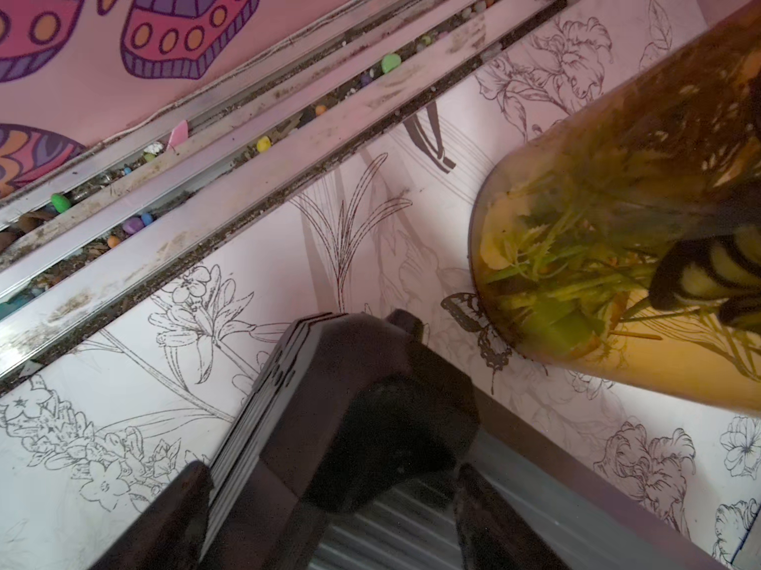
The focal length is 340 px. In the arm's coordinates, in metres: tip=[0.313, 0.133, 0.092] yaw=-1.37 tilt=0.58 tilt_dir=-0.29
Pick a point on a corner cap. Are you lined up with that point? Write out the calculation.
Corner cap: pixel (363, 414)
Spot straight below the gripper: (335, 482)
Offset right in the picture ≈ 0.005 m
Offset up in the picture ≈ 0.020 m
Picture right, in the arm's axes = (cos(yaw), sin(yaw)) = (cos(-1.37), sin(-1.37)) = (0.199, -0.980)
Picture up, in the arm's axes = (-sin(yaw), cos(yaw)) = (0.980, 0.199)
Move = offset right · picture right + offset up · picture up = 0.005 · (0.199, -0.980) + 0.020 · (0.980, 0.199) = (0.021, -0.001) m
Target = tip + move = (0.313, 0.133) + (0.021, -0.001) = (0.334, 0.132) m
Length of the move = √(0.021² + (-0.001)²) = 0.021 m
Lined up (within 0.02 m)? 0.021 ≥ 0.02, so no
